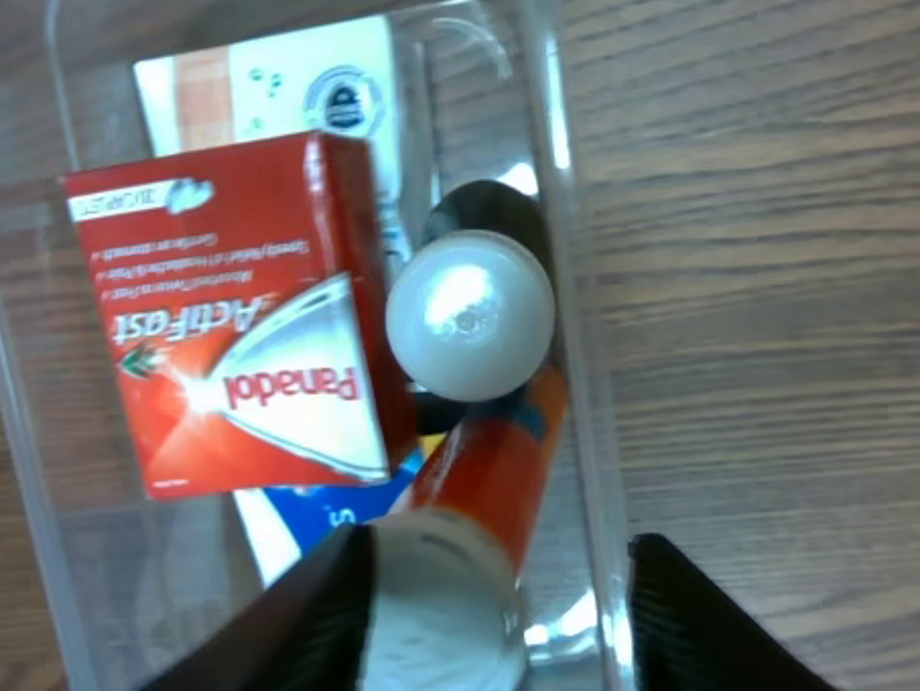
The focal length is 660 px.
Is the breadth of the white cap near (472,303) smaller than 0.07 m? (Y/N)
Y.
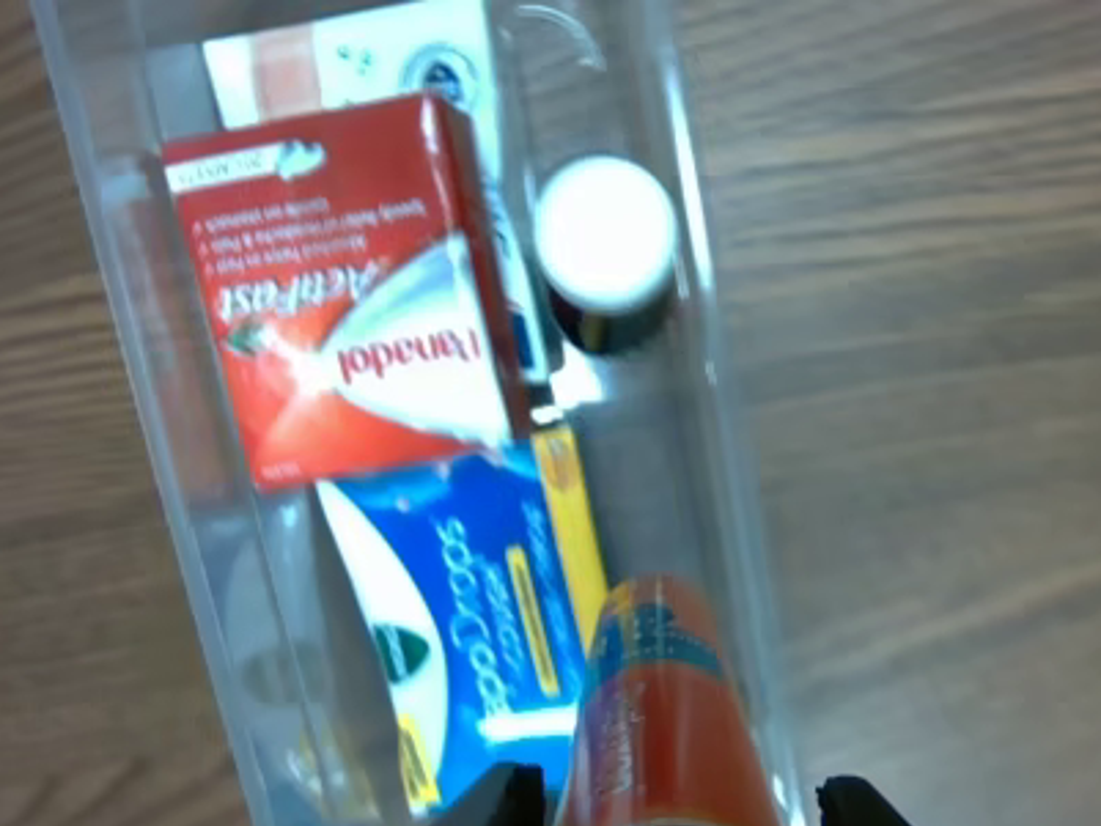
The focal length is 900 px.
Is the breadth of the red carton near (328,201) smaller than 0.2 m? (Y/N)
Y.
